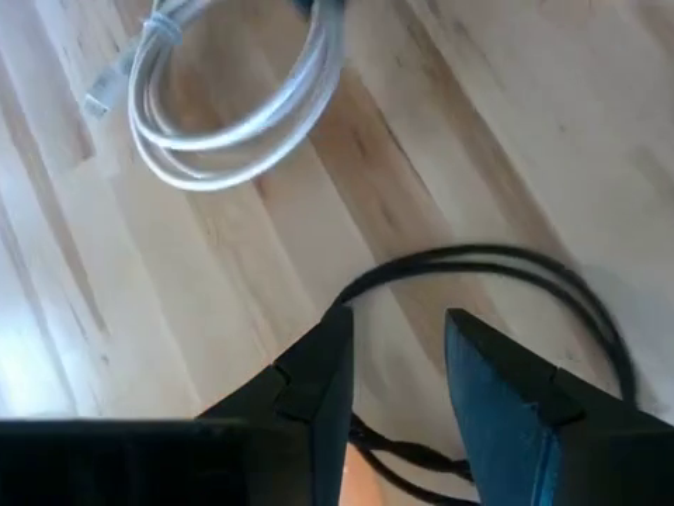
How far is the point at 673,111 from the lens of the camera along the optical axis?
21.2 centimetres

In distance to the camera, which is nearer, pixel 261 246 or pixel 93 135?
pixel 261 246

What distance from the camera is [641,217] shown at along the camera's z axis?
0.21 meters

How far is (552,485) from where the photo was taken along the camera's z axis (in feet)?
0.20

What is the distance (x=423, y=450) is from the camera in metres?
0.23

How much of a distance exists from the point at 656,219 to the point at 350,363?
197 mm

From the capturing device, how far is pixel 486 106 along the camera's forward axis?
24.1 cm

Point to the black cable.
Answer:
(396,453)

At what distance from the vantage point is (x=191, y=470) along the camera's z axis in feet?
0.12

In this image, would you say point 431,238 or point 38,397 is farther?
point 38,397

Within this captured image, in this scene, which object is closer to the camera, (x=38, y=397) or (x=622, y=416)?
(x=622, y=416)

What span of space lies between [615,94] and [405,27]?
12.0 cm

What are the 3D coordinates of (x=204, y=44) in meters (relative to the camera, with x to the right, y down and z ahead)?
(-0.086, -0.137, 0.304)

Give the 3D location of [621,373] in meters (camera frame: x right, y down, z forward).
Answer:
(0.135, 0.057, 0.205)

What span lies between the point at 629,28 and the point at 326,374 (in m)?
0.25

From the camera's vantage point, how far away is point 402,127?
0.837 ft

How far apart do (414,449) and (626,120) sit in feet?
0.65

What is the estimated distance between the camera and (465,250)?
0.772 feet
